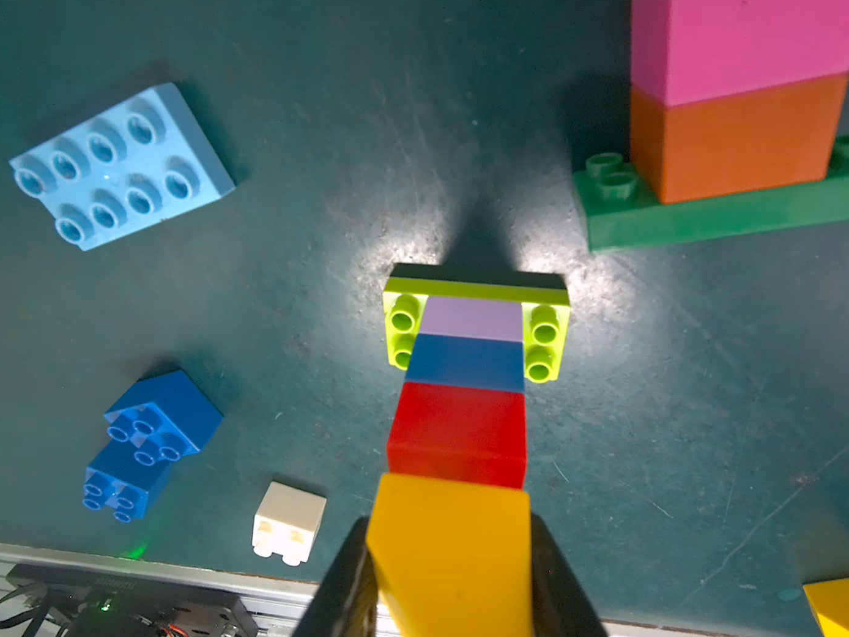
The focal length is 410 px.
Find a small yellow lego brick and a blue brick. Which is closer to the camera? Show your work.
Small yellow lego brick: at (446, 532), depth ≈ 8.2 cm
Blue brick: at (132, 167), depth ≈ 11.3 cm
Compare the depths: 8.2 < 11.3
Answer: small yellow lego brick
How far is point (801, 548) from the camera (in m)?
0.19
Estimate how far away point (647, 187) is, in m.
0.09
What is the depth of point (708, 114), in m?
0.07
